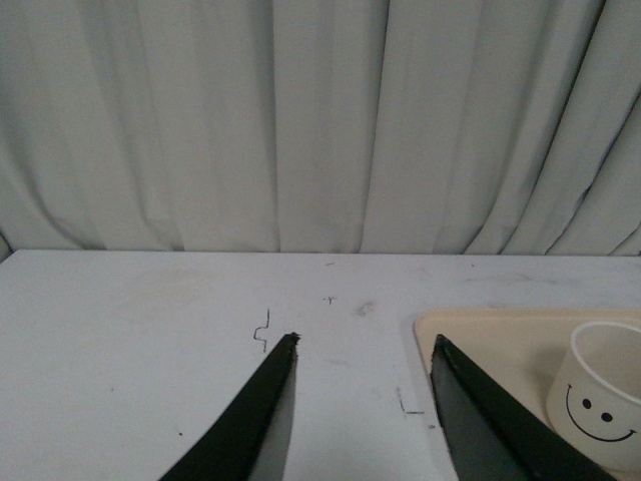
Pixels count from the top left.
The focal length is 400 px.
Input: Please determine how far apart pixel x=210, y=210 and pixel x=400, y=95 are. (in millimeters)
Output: Around 286 mm.
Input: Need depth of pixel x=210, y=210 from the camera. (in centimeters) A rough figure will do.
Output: Around 55 cm.
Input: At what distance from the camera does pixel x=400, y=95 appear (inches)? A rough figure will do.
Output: Around 18 in.
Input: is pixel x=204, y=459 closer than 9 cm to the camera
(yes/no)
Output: Yes.
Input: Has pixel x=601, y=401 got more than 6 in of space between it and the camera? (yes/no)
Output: Yes.
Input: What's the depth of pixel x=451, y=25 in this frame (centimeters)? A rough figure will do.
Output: Around 41 cm.
